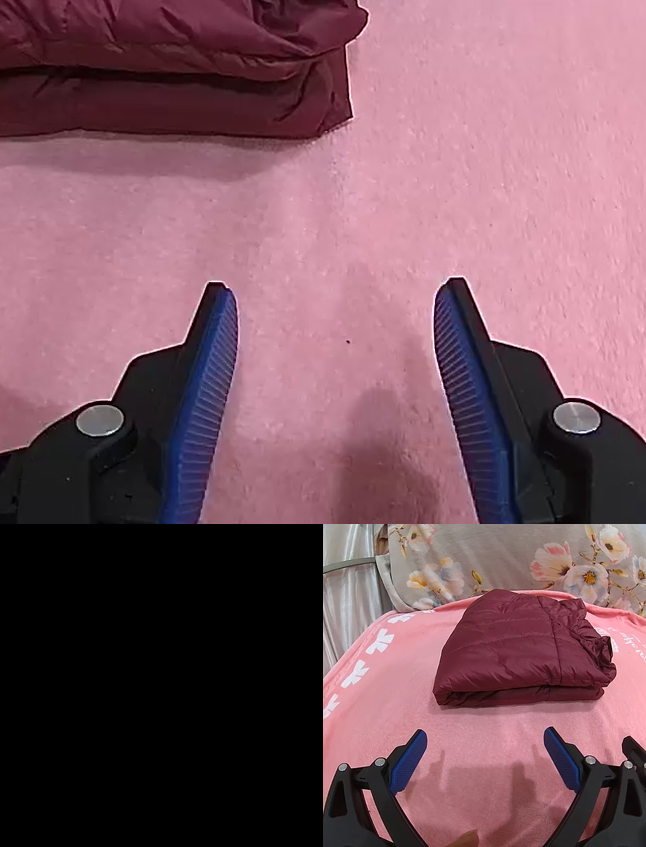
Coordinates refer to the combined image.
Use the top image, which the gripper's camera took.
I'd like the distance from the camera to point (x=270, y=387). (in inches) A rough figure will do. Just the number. 6
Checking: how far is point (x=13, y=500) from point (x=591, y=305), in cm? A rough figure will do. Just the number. 15
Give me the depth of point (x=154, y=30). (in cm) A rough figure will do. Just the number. 16
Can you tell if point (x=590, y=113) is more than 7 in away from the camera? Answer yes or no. Yes.
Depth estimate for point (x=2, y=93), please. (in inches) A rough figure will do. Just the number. 7
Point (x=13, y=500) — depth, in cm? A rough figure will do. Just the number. 7
